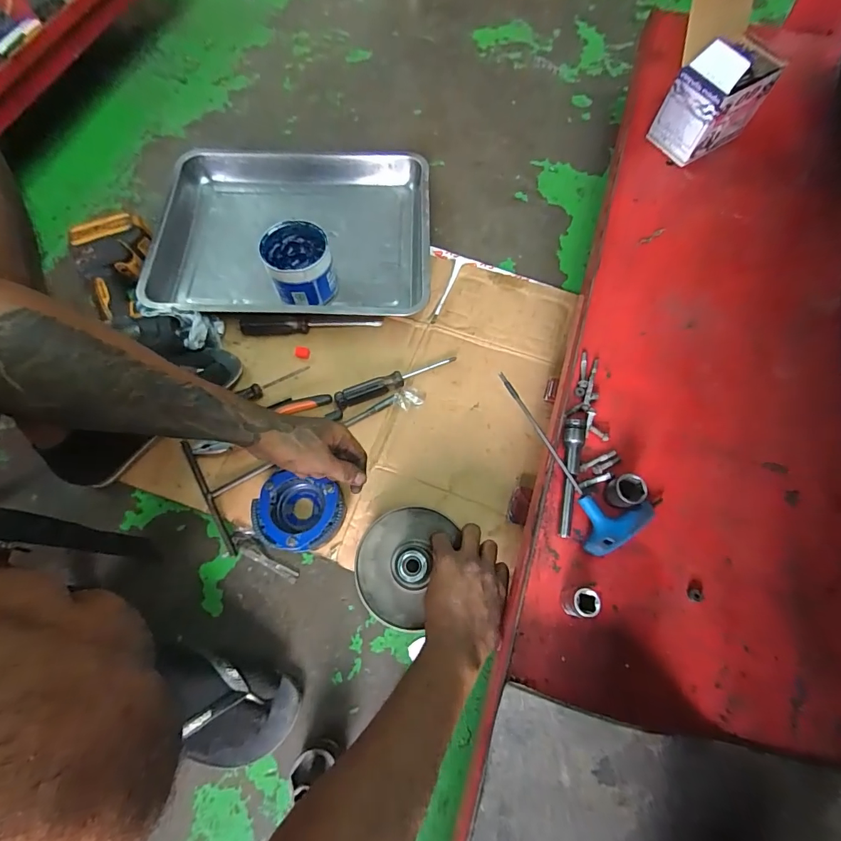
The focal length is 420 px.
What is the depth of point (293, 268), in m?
0.608
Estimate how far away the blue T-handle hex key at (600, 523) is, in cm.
43.6
